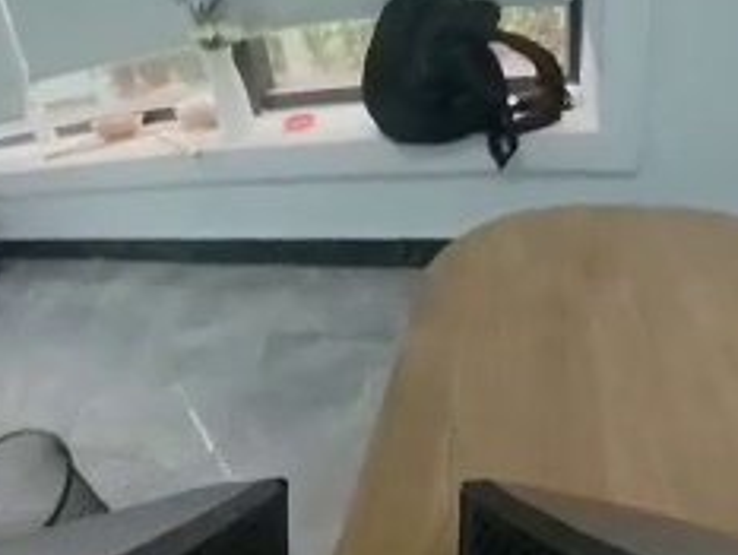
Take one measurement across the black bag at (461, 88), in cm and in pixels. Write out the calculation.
Actual span ≈ 39.1 cm
Edges: (381, 16), (517, 139)
Span in the image = √((517 − 381)² + (139 − 16)²) = 183 px
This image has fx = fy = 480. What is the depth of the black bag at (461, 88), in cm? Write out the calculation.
Depth = focal length × actual span / span in the image = 480 × 39.1 / 183 = 102.6 cm
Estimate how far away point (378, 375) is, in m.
1.00
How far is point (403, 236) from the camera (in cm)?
125.5
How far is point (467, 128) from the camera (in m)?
1.01
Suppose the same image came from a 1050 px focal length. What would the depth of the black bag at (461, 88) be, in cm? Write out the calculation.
Depth = focal length × actual span / span in the image = 1050 × 39.1 / 183 = 224.3 cm
